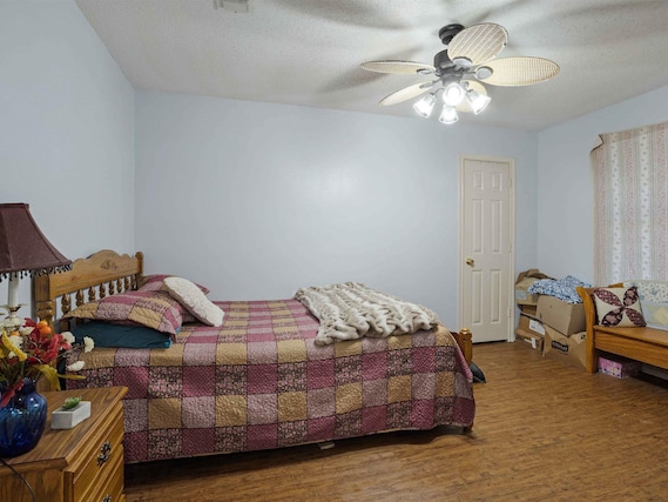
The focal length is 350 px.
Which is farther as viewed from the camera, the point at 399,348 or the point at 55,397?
the point at 399,348

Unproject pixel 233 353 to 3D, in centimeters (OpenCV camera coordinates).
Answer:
(-54, 55, 192)

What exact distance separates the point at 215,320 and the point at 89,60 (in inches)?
73.0

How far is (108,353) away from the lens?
1831 millimetres

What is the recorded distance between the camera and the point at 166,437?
1.85m

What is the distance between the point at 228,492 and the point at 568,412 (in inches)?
92.6

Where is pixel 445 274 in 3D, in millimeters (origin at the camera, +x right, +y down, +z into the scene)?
(1332, 279, 4190)

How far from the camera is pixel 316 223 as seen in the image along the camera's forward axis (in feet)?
12.4

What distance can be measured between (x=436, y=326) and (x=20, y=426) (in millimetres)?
1966

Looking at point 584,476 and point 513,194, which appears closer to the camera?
point 584,476

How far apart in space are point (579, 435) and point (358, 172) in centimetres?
294

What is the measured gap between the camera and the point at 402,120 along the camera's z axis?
401 centimetres

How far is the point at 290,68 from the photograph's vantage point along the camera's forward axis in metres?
2.86

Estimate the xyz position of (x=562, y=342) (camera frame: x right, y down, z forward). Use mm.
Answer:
(2340, 935, 3561)

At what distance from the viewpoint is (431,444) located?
214 cm

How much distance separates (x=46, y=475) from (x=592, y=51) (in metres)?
3.67

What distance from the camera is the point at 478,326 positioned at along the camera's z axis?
14.0 ft

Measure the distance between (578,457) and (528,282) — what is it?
2614mm

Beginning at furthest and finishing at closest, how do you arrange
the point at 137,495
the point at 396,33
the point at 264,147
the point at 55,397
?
the point at 264,147
the point at 396,33
the point at 137,495
the point at 55,397

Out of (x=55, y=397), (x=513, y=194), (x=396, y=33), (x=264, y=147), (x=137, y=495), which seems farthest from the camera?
(x=513, y=194)

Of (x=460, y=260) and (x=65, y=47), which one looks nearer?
(x=65, y=47)

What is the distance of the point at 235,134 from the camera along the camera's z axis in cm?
354

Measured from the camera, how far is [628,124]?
3.41 meters
